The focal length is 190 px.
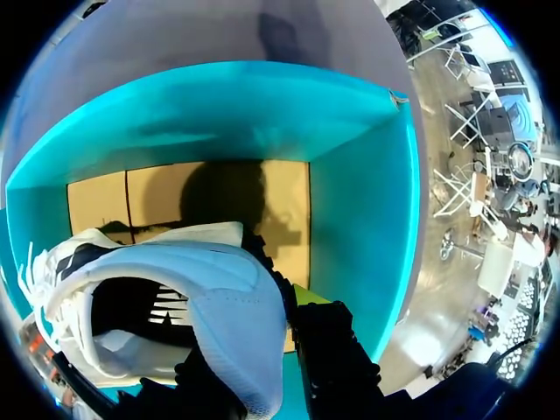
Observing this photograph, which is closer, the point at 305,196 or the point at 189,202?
the point at 189,202

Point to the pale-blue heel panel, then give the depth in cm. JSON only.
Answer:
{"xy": [237, 307], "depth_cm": 6.7}

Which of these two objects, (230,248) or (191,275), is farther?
(230,248)

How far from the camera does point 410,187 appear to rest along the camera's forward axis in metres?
0.066

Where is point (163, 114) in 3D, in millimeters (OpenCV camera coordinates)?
(-56, -48, 67)

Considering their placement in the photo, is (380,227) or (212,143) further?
(212,143)

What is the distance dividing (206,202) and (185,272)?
12.2 cm

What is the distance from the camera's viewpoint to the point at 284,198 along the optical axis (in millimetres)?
195

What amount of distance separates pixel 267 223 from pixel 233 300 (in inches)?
5.12

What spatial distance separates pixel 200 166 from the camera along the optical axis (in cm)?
17.4

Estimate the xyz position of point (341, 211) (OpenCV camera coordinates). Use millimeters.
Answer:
(47, -2, 133)

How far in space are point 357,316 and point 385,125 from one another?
0.397ft

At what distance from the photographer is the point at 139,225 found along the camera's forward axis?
16.9 centimetres

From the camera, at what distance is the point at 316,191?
0.182 m

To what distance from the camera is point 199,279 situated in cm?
7.0

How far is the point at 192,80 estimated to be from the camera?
48 millimetres

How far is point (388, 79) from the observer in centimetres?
20.3

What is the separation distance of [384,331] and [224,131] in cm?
15.5
